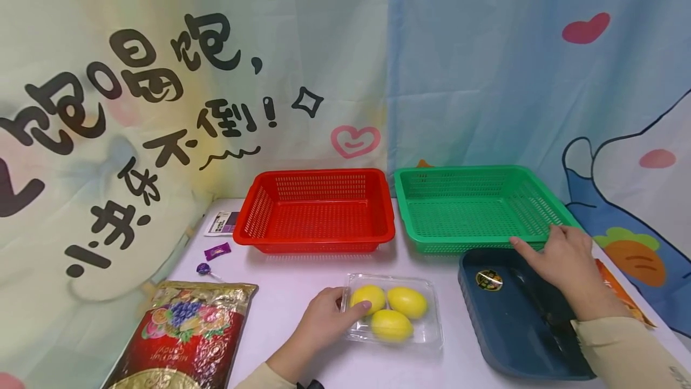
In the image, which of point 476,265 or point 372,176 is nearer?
point 476,265

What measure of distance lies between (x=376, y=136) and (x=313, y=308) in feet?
1.440

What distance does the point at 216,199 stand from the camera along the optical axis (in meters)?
0.805

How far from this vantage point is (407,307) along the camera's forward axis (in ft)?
1.605

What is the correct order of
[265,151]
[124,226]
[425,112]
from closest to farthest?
[124,226], [425,112], [265,151]

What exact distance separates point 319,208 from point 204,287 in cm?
35.0

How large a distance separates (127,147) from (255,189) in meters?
0.268

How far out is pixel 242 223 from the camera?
1.956 ft

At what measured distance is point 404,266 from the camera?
0.609 m

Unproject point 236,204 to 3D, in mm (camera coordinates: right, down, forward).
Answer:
(-292, 32, 780)

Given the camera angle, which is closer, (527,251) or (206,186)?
(527,251)

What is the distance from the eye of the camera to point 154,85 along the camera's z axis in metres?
0.475

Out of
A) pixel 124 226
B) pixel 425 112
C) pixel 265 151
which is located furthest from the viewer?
pixel 265 151

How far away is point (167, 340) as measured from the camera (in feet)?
1.525

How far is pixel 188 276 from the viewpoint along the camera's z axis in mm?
600

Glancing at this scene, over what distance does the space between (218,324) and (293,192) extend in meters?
0.395

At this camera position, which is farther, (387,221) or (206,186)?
(206,186)

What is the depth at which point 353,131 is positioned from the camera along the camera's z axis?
2.075 ft

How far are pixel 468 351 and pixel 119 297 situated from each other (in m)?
0.633

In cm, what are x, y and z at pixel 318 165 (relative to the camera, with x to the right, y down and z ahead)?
(-4.7, -9.0, 73.2)

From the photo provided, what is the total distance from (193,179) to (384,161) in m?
0.487

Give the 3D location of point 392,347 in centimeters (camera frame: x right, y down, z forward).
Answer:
(9.8, 29.7, 46.8)

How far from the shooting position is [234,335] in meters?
0.483
